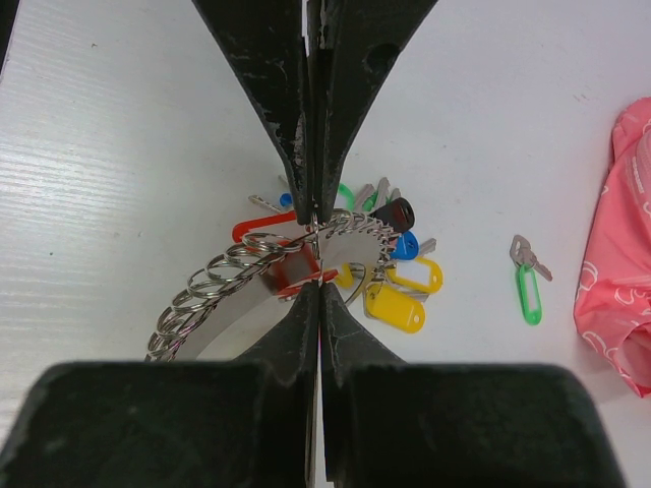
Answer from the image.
[INFO] estimated 3D distance, the point at (195, 250) to the point at (628, 209): 384 mm
[INFO] estimated 3D distance, the point at (269, 201) to the point at (58, 54): 125 mm
[INFO] estimated 3D distance, the point at (262, 198) to the point at (617, 369): 285 mm
[INFO] closer to viewer the point at (628, 209) vs the point at (269, 201): the point at (269, 201)
[INFO] depth at the point at (195, 250): 206 mm
[INFO] depth at the point at (617, 369): 290 mm
[INFO] the point at (572, 57) camera depth: 402 mm
[INFO] estimated depth of the point at (262, 198): 227 mm
